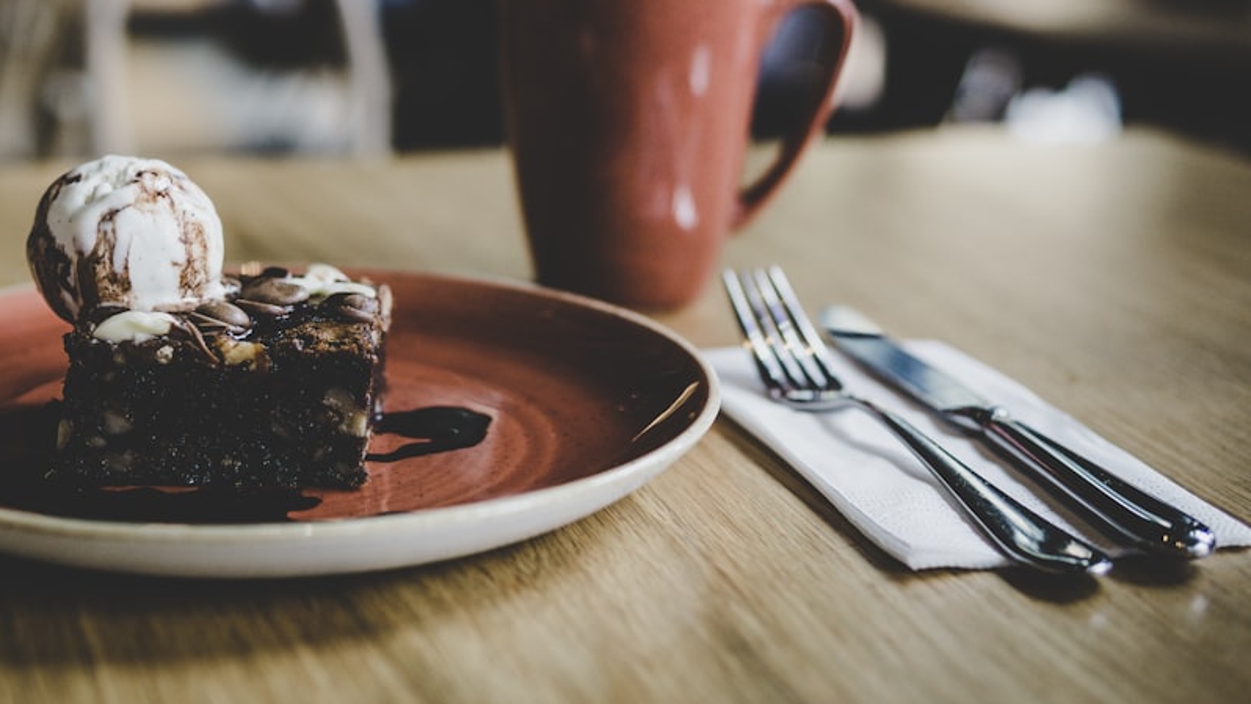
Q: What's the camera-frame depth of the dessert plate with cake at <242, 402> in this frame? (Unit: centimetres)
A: Roughly 46.1 cm from the viewpoint.
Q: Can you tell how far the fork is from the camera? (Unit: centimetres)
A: Maybe 52.2 cm.
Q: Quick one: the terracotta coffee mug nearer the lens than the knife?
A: No
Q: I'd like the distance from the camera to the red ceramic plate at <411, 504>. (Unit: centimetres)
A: About 44.6 cm from the camera.
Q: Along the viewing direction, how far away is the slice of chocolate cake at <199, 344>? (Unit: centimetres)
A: Close to 46.1 cm.
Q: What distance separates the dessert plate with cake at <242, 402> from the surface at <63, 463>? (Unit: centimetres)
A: Just about 4.1 cm.
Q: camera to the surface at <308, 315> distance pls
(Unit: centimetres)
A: About 47.7 cm from the camera.
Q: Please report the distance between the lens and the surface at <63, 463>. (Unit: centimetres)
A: Looks like 46.0 cm.
